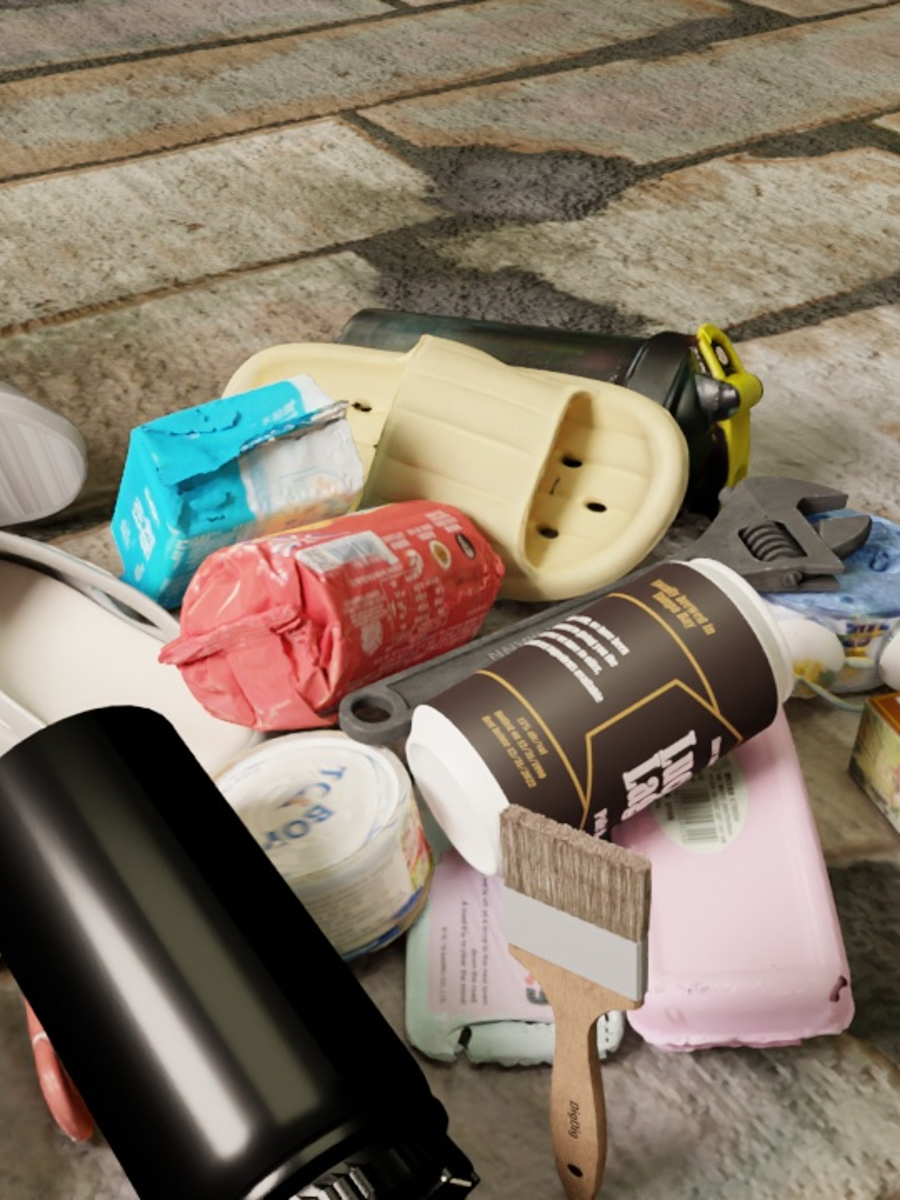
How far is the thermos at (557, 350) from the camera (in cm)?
79.7
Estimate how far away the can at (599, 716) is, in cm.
54.9
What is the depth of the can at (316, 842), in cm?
55.8
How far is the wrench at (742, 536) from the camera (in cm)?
62.3
